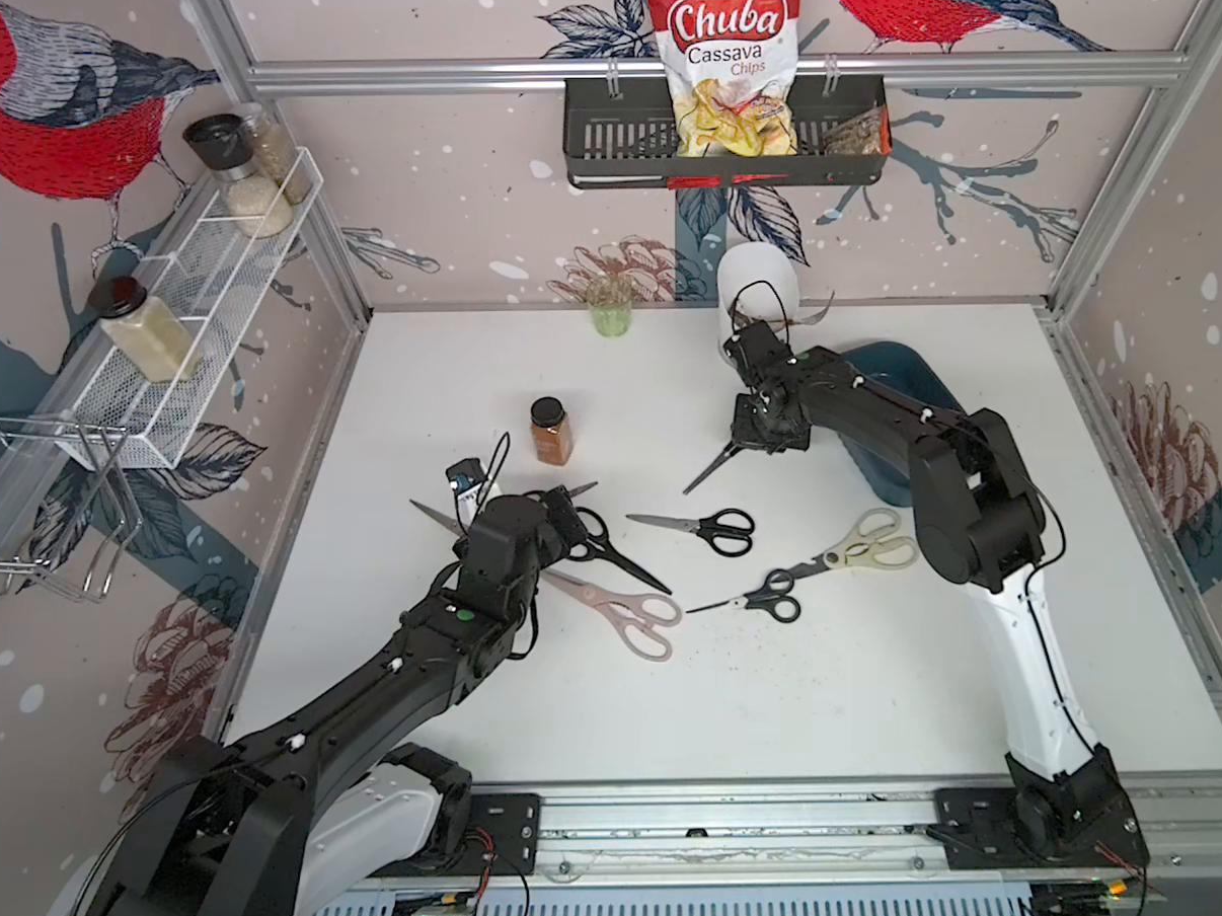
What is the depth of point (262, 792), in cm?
44.0
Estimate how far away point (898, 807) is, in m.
0.774
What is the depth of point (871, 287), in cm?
125.5
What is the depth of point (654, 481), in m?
1.013
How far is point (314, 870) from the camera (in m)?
0.489
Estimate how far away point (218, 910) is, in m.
0.399
